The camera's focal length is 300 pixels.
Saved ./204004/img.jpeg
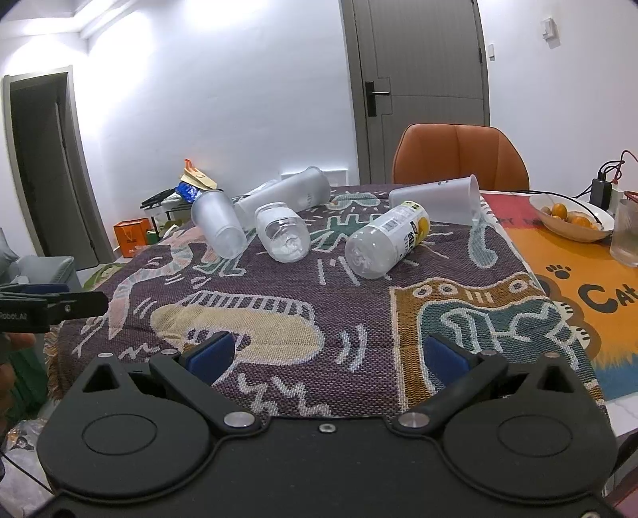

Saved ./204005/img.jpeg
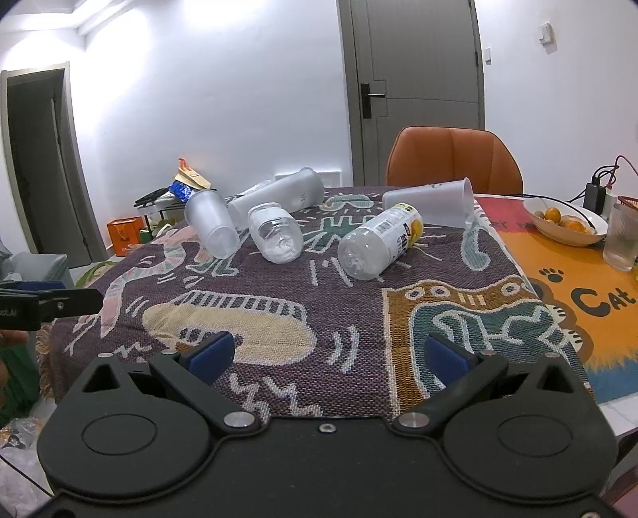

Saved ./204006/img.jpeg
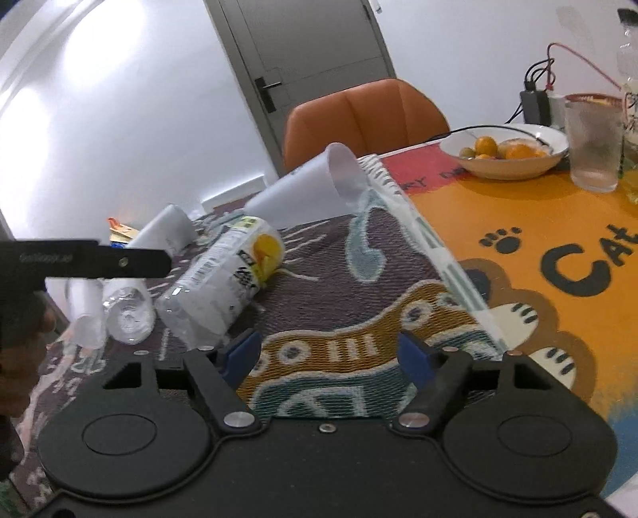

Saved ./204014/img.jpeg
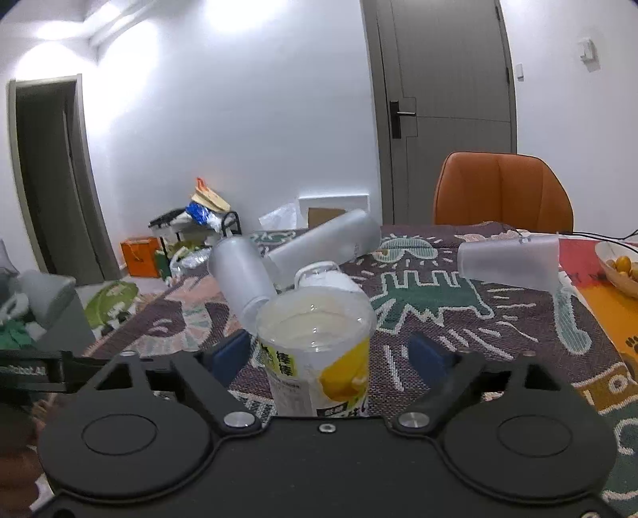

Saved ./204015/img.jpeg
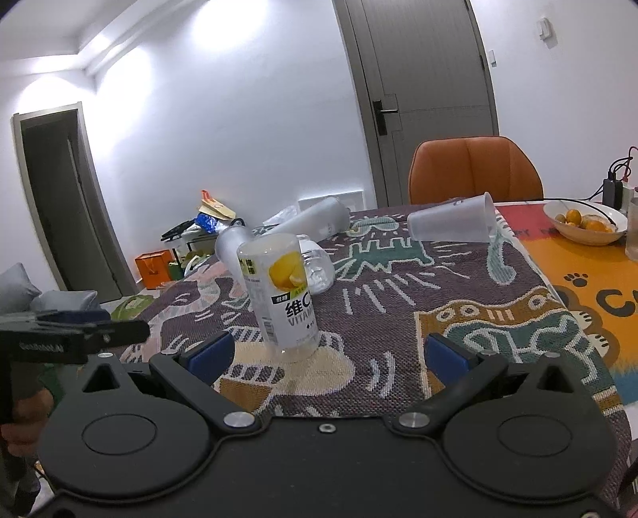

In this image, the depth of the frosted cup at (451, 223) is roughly 18 inches.
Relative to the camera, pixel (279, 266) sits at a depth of 10 inches.
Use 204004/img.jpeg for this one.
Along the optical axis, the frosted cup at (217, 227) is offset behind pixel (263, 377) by 8 inches.
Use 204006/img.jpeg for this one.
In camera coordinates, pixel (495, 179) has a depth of 13 inches.
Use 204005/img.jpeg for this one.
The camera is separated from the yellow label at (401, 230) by 14 inches.
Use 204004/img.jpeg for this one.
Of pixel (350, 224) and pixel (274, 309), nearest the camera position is pixel (274, 309).
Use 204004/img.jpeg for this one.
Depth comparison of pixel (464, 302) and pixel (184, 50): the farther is pixel (184, 50).
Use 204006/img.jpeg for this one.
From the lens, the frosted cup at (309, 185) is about 13 inches away.
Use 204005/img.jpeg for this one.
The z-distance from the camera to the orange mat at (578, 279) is 13 inches.
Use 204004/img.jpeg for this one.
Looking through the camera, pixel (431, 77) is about 59 inches away.
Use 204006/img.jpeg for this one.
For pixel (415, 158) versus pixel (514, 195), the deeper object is pixel (415, 158).
